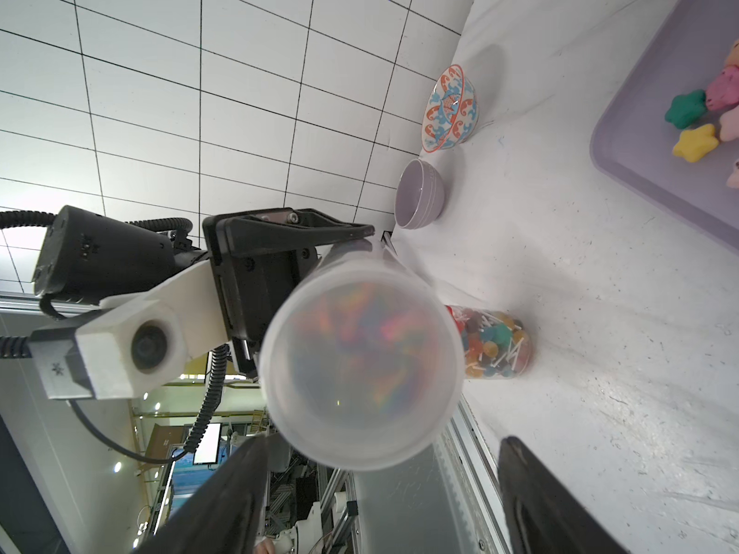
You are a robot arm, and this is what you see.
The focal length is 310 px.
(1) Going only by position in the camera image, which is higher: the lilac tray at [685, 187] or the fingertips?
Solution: the lilac tray at [685, 187]
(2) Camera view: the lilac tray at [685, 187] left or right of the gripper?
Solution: right
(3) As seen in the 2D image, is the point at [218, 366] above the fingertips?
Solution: yes
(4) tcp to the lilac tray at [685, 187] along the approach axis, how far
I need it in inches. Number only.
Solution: 6.8
